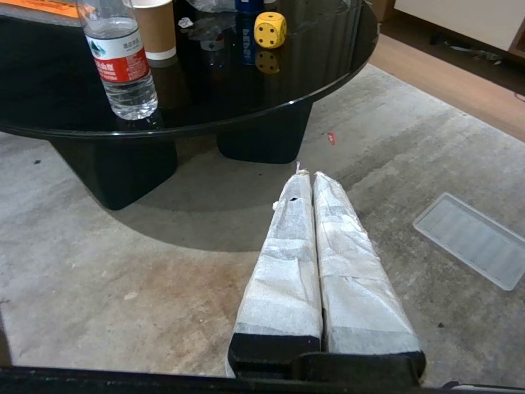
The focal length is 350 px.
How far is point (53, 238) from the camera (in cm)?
88.1
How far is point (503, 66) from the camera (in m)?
1.551
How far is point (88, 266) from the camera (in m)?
0.832
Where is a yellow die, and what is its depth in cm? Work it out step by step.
Position in the image: (270, 22)
Edge pixels: (254, 28), (286, 31)
Size in the image = √((286 - 254)² + (31 - 28)²) = 32 px
Actual size ≈ 5.8 cm
Depth = focal length · actual size / size in the image = 350 · 5.8 / 32 = 63.4 cm
